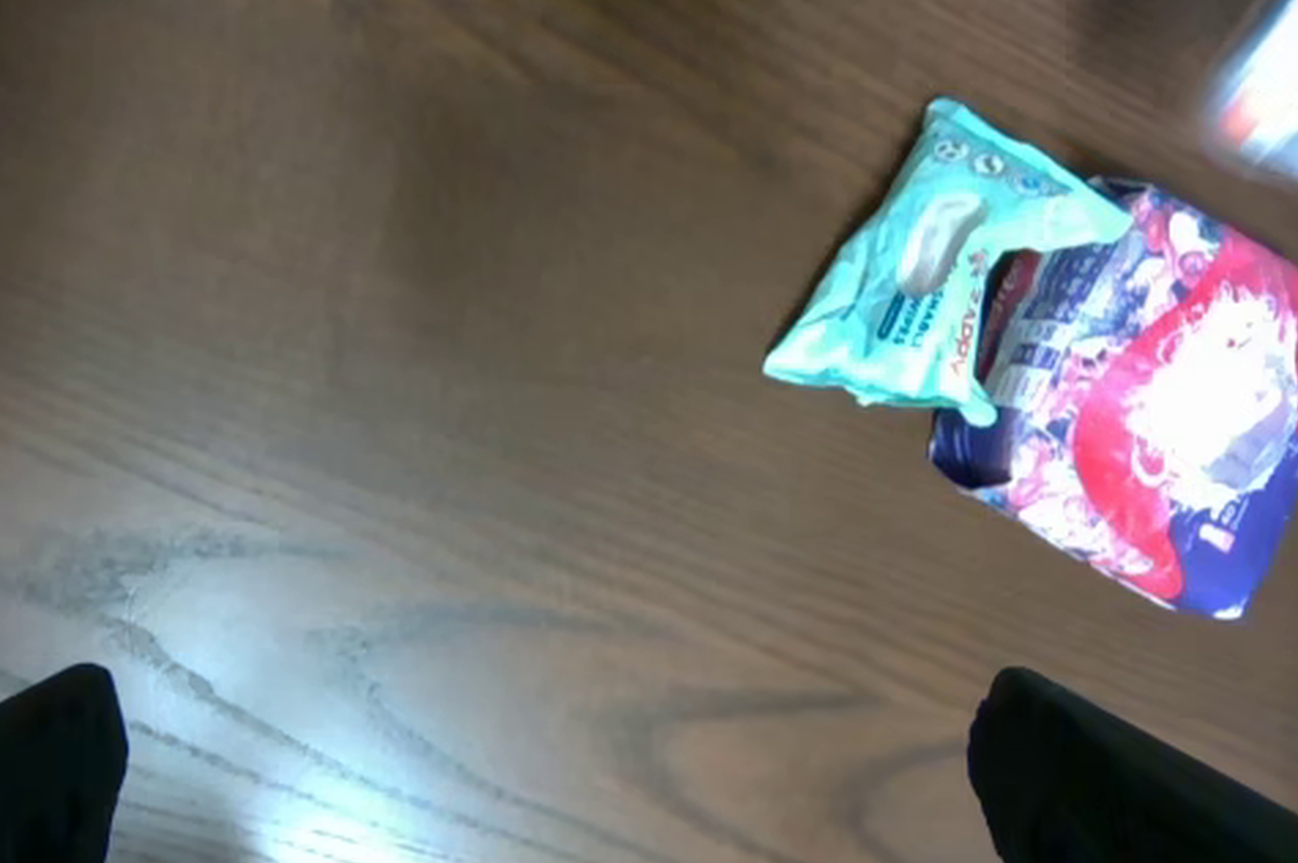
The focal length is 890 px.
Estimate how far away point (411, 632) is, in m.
0.322
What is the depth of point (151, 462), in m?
0.304
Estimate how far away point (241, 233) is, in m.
0.307
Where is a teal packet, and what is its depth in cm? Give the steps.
Location: (987, 200)
Endpoints: (877, 402), (1037, 155)
Size in the image = √((1037 - 877)² + (402 - 155)²) = 294 px
Real size ≈ 10.5 cm
Depth = focal length · real size / size in the image = 890 · 10.5 / 294 = 31.8 cm
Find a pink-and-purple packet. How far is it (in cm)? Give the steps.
Location: (1170, 356)
Endpoints: (1069, 554), (1231, 231)
Size in the image = √((1231 - 1069)² + (554 - 231)²) = 361 px
Real size ≈ 12.9 cm
Depth = focal length · real size / size in the image = 890 · 12.9 / 361 = 31.8 cm
